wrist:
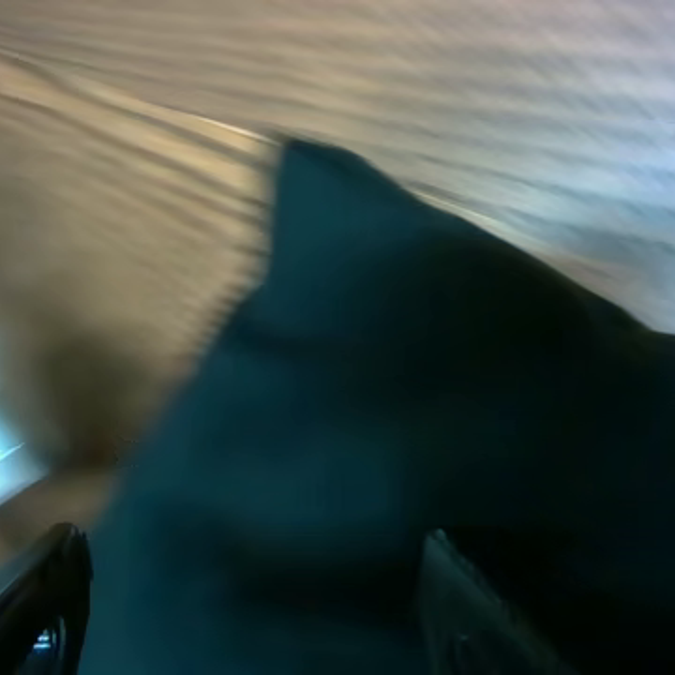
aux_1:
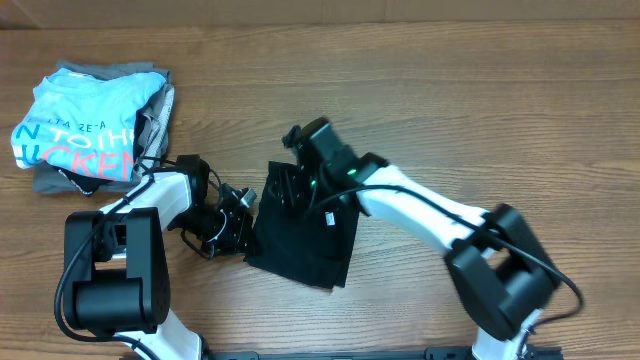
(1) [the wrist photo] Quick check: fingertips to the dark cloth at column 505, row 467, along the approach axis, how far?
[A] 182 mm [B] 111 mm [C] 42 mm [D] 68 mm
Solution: C
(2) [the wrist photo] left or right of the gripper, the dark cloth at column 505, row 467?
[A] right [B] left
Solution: A
